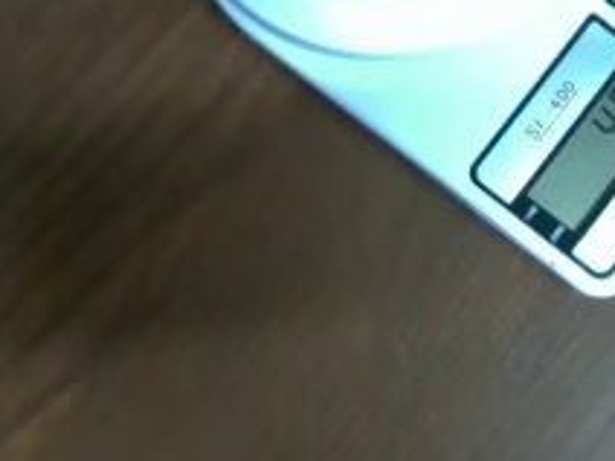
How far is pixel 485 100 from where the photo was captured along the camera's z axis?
11.69 inches

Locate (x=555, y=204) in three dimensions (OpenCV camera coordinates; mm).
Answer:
(78, -8, 291)

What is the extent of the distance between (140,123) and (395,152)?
0.09 m

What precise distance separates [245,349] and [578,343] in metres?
0.11

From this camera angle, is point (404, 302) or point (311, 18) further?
point (404, 302)

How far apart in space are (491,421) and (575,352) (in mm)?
35

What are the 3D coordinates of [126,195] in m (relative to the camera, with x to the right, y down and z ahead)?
(-0.063, -0.013, 0.340)

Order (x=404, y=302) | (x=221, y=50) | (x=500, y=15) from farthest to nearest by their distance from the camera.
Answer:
(x=221, y=50), (x=404, y=302), (x=500, y=15)

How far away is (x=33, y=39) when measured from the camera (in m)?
0.36

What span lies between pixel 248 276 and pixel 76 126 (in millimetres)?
85

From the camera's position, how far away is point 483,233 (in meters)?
0.31

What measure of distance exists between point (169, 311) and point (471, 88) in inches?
5.01

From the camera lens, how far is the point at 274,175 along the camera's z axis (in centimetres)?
33.0

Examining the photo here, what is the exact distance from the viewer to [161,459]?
0.32 m

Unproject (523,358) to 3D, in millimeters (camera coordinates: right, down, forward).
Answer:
(71, 41, 304)

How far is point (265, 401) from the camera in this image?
12.58 inches

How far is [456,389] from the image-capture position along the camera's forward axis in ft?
1.01

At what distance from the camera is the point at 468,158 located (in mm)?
296

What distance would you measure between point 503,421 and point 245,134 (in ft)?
0.43

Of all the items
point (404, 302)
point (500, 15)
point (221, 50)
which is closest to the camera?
point (500, 15)

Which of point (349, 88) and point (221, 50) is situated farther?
point (221, 50)

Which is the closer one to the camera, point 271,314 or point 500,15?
point 500,15

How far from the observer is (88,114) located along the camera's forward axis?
34.8cm
